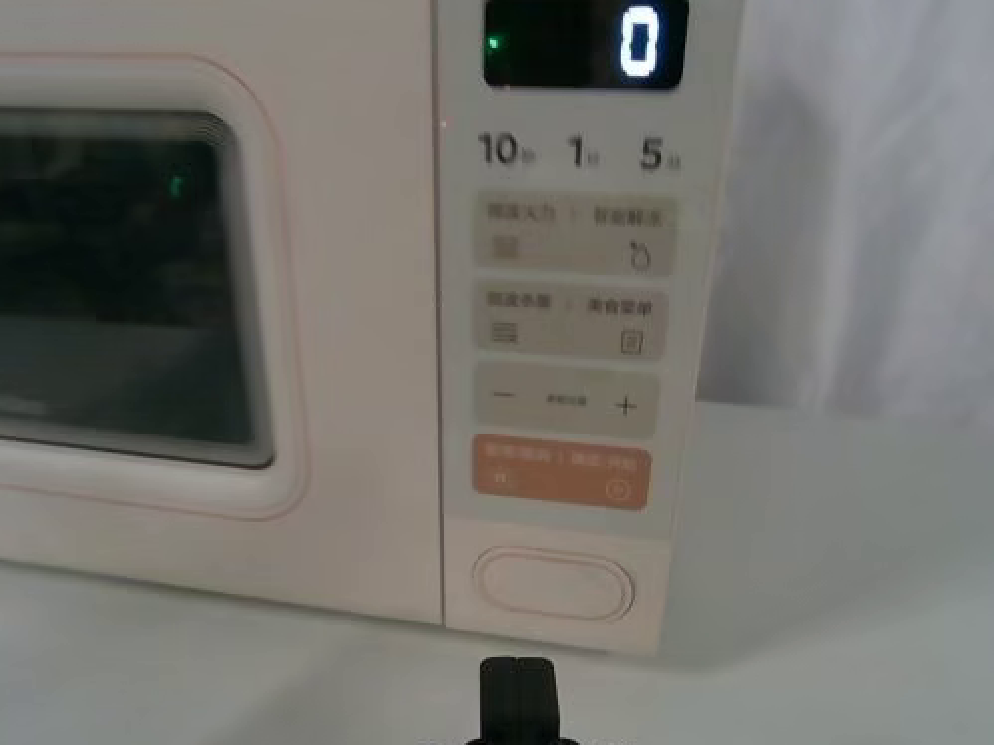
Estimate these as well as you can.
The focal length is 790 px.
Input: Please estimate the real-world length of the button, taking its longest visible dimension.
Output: 5.8 centimeters.
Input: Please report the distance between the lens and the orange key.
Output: 26.0 centimeters.
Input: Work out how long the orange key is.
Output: 5.8 centimeters.
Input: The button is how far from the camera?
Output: 28.1 centimeters.
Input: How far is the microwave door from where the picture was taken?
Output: 26.9 centimeters.
